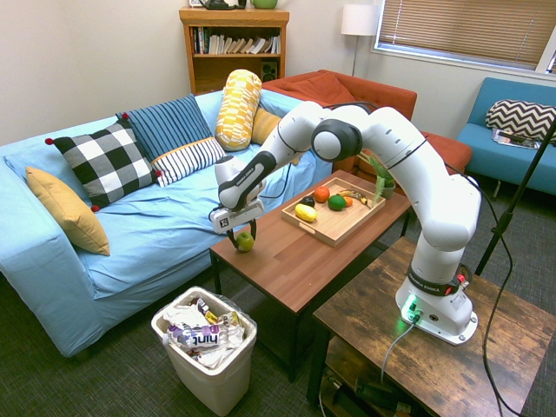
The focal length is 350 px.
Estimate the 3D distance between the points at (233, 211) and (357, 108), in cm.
57.1
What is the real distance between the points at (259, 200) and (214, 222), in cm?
18.1
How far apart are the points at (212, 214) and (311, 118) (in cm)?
51.6
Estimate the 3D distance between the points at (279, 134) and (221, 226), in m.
0.44
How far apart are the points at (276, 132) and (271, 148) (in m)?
0.04
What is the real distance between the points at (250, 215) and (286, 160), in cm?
36.5
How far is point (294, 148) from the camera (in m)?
0.94
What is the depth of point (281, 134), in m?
0.94
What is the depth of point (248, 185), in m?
1.01
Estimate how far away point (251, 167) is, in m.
0.98
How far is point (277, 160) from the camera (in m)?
0.96
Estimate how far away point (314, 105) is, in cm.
88.6
